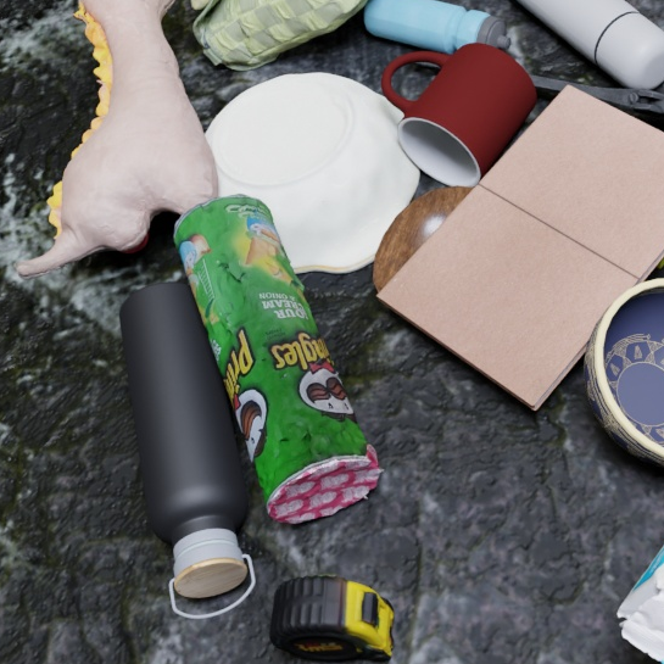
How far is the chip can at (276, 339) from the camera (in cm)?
72.9
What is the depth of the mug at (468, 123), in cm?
83.2
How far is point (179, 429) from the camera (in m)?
0.688
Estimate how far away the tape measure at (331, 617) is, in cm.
63.4
